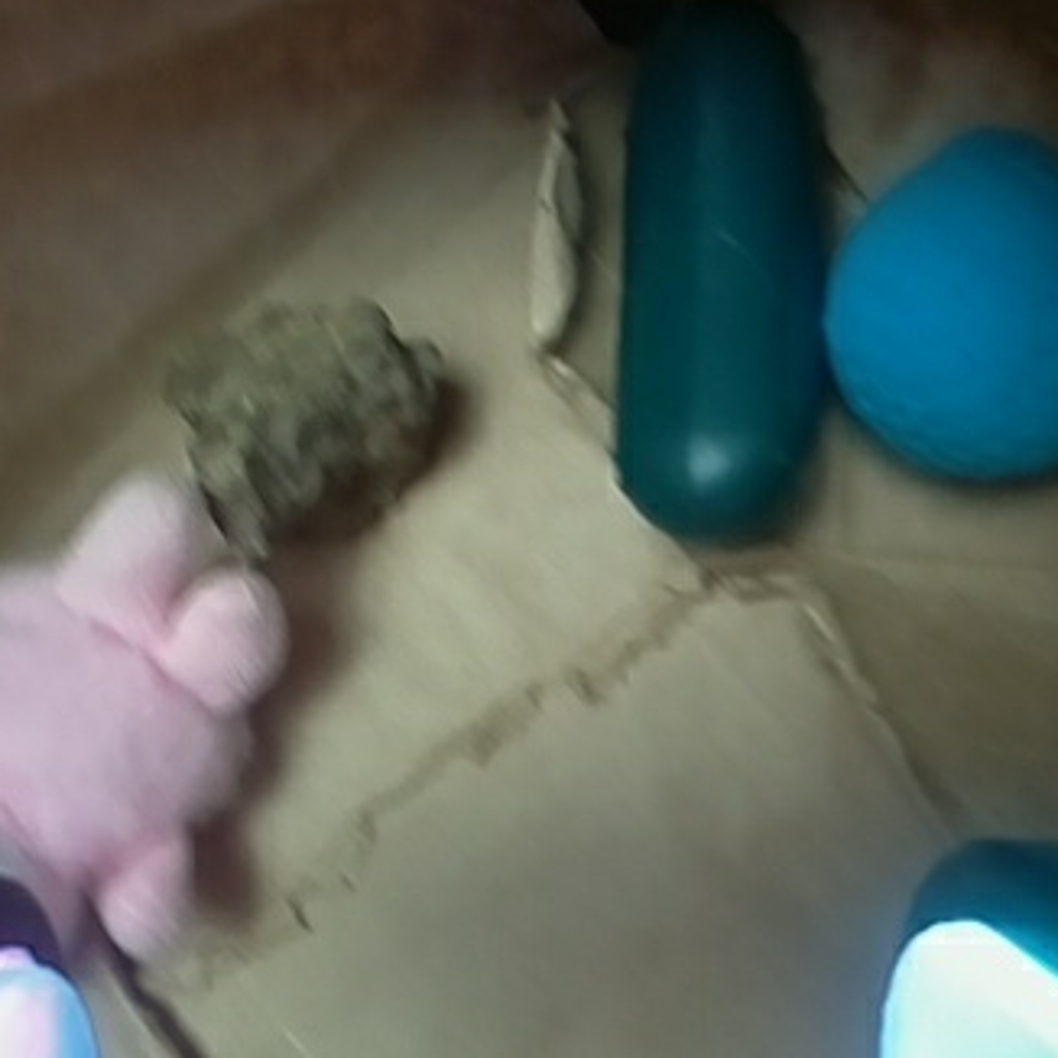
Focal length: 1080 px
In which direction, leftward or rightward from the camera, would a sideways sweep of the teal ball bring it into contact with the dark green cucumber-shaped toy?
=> leftward
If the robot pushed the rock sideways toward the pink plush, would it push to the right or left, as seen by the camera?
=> left
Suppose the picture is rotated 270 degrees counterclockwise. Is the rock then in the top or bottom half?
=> top
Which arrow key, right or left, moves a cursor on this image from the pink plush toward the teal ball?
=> right
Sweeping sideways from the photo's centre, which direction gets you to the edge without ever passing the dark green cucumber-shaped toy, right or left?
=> left
